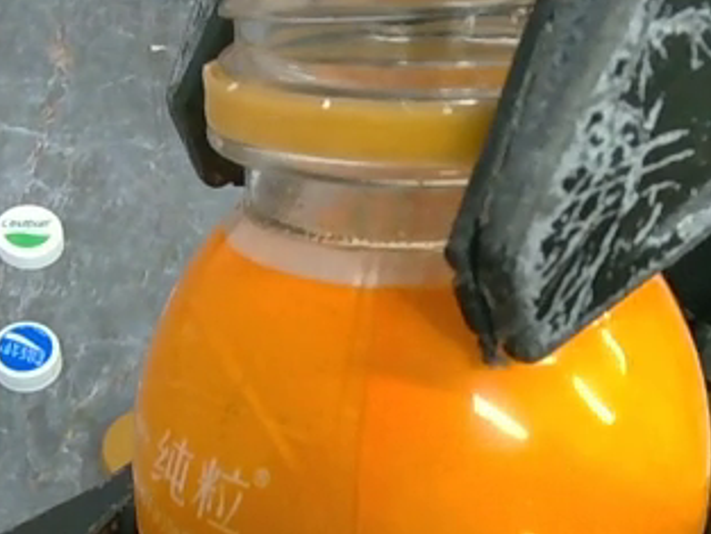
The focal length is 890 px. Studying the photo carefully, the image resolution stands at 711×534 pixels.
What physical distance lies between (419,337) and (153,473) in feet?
0.100

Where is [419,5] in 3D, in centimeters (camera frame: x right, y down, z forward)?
(0.5, -2.1, 7.2)

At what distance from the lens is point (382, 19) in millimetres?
72

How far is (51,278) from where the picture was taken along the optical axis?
18.26 inches

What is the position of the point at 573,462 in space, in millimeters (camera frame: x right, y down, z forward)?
(18, 16, 72)

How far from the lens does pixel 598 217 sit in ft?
0.227

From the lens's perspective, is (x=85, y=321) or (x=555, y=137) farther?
(x=85, y=321)

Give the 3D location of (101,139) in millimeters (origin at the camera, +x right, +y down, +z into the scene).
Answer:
(-141, -71, 518)

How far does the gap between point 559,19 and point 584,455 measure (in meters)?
0.035

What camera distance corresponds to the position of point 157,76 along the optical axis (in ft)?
1.812

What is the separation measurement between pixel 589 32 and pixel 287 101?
2.5 cm

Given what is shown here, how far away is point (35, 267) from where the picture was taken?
1.521ft

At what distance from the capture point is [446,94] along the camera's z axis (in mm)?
71

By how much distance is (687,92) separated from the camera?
7.0cm

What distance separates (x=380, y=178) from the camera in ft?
0.236

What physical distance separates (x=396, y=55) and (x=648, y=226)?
1.00 inches

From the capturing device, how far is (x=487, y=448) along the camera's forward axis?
0.070m

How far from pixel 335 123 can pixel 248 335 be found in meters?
0.020

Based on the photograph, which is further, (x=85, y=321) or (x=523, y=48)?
(x=85, y=321)

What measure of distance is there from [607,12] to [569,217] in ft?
0.049
